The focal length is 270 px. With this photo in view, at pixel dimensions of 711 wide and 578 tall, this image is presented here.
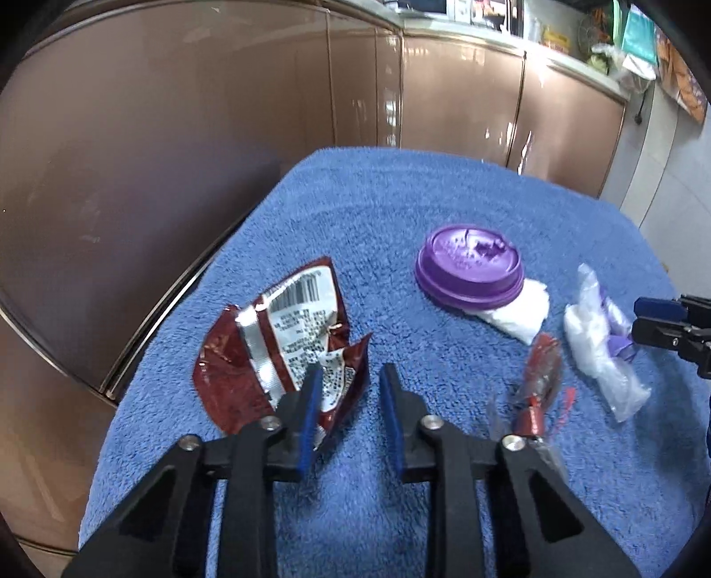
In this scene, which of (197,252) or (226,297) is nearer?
(226,297)

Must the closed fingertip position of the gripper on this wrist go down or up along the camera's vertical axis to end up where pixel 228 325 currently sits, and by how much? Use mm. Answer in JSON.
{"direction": "up", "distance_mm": 21}

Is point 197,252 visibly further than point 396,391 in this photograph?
Yes

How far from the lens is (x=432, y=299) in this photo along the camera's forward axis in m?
0.184

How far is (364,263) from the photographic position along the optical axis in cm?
20.6

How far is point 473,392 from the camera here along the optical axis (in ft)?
0.455

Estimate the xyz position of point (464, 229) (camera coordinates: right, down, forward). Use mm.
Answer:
(89, -55, 199)

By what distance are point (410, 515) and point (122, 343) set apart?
0.274 metres

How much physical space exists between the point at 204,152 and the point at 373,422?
0.294 meters

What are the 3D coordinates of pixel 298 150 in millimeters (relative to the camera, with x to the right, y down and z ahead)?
(-88, -243, 392)

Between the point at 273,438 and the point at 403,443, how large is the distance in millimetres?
40

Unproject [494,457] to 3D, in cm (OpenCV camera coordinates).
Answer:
(4.4, 4.8, 6.5)

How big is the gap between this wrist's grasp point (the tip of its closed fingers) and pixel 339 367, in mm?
11

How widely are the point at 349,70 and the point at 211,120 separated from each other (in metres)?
0.398

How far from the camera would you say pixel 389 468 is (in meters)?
0.116

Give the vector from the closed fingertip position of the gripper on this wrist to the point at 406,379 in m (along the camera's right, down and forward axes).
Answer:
(0.031, 0.010, 0.016)

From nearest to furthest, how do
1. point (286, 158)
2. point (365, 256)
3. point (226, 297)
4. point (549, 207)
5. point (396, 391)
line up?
point (396, 391), point (226, 297), point (365, 256), point (549, 207), point (286, 158)

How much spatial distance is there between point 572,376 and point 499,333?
6.5 centimetres

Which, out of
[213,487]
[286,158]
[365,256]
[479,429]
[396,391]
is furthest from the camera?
[286,158]

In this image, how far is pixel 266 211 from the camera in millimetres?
263

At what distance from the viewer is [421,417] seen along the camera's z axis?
84 millimetres

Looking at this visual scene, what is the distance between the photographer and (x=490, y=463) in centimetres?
6.3

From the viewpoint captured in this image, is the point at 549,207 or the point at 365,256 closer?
the point at 365,256

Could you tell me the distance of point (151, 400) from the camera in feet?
0.439

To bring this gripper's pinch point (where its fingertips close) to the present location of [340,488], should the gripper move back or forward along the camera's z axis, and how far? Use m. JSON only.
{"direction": "back", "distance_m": 0.021}

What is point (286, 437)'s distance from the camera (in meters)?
0.076

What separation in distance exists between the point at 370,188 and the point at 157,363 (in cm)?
26.4
